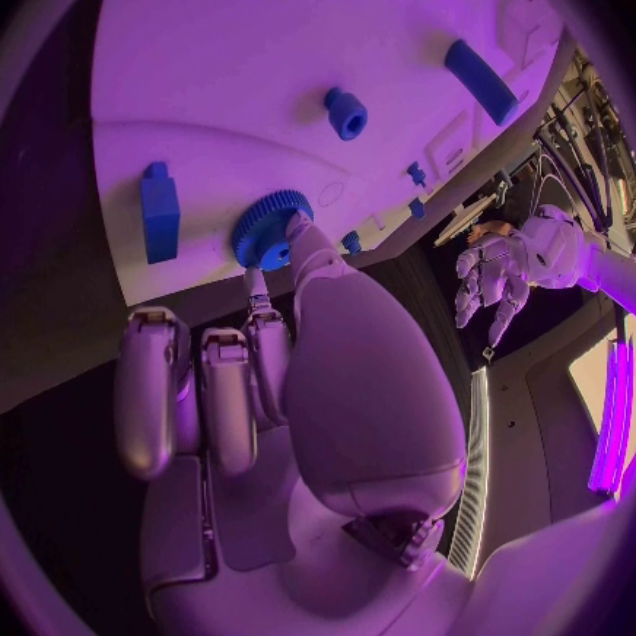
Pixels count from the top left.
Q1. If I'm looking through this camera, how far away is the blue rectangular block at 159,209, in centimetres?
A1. 4.6 cm

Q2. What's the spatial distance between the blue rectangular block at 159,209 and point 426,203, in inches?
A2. 15.1 in

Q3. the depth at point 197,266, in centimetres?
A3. 11.7 cm

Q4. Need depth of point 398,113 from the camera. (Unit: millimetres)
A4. 90 mm

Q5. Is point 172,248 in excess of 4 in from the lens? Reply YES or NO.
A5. NO

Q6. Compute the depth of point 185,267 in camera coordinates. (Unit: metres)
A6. 0.111 m

